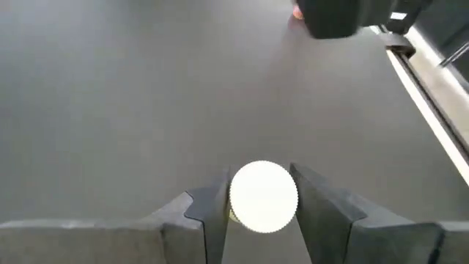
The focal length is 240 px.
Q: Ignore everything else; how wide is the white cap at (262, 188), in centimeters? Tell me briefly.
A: A grasp on the white cap at (262, 188) requires a jaw opening of about 2.5 centimeters.
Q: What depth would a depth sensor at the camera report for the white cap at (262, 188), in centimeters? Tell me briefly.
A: From where the picture was taken, the white cap at (262, 188) is about 9.0 centimeters away.
